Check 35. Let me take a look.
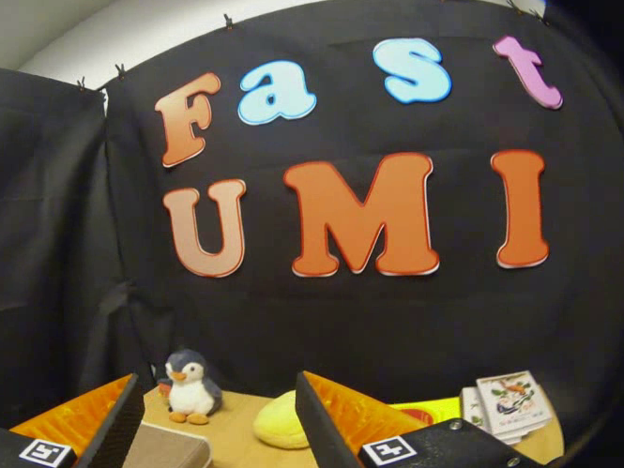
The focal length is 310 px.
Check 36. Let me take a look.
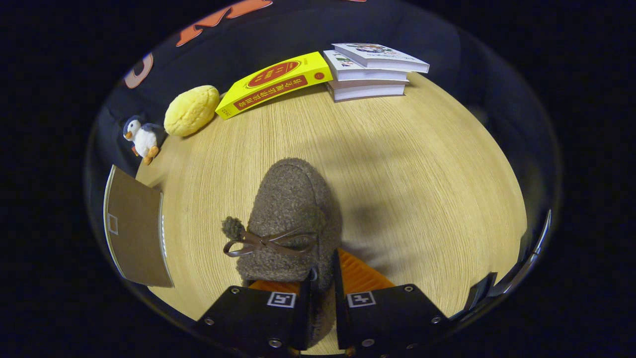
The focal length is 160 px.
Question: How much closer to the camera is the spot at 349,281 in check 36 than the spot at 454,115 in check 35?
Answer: 55.8 centimeters

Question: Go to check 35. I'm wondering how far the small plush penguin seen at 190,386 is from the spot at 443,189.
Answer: 78.6 centimeters

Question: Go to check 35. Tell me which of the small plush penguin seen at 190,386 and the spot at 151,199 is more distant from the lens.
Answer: the spot at 151,199

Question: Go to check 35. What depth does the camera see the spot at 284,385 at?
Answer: 82.5 centimeters

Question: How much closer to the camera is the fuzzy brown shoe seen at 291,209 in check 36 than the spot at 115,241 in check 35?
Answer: 88.9 centimeters

